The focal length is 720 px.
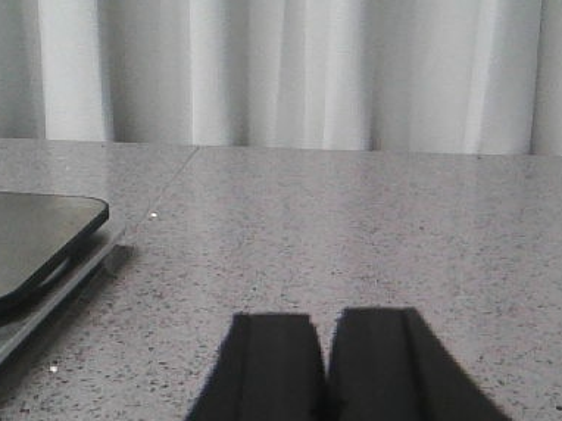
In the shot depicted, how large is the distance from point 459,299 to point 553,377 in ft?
0.268

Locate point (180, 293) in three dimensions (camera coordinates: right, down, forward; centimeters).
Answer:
(-5.7, 4.7, 42.0)

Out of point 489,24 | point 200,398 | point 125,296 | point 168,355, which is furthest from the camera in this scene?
point 489,24

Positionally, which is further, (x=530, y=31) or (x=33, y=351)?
(x=530, y=31)

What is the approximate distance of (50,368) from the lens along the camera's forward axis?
0.349m

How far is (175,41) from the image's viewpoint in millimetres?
736

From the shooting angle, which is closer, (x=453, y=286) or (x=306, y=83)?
(x=453, y=286)

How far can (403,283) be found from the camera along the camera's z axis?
43.4 cm

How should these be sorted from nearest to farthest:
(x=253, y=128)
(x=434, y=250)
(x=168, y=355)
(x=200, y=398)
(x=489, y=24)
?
(x=200, y=398) < (x=168, y=355) < (x=434, y=250) < (x=489, y=24) < (x=253, y=128)

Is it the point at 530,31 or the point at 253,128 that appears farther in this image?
the point at 253,128

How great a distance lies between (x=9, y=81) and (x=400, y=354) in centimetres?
74.4

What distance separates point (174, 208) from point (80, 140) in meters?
0.249

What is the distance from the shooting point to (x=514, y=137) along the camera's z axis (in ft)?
2.319

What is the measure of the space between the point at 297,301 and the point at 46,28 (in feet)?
1.506

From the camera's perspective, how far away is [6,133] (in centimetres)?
78.6

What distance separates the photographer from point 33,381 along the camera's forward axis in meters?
0.339

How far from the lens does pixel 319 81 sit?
71.7 centimetres

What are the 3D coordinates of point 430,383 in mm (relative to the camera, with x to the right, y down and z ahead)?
(21, 24, 101)

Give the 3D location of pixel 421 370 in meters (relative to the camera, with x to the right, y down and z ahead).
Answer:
(0.020, 0.023, 0.105)

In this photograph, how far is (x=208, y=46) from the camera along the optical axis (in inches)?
28.29

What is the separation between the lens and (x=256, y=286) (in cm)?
42.9

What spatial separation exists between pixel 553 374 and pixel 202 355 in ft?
0.554
